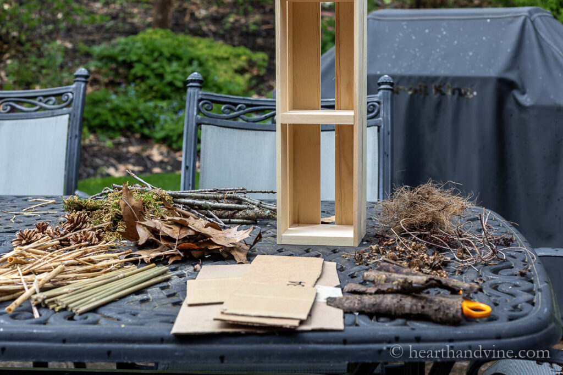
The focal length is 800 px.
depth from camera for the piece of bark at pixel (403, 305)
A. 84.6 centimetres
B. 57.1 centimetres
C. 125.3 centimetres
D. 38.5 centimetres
C
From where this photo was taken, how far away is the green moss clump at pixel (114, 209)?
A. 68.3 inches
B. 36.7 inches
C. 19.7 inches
A
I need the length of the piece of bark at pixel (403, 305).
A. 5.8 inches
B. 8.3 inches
B
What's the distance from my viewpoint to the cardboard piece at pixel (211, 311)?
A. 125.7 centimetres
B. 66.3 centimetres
A
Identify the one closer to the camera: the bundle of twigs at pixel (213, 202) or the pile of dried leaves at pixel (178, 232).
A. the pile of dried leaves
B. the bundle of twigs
A
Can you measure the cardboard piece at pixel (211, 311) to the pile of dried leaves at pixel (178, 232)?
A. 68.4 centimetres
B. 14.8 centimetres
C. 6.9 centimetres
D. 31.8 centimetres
D
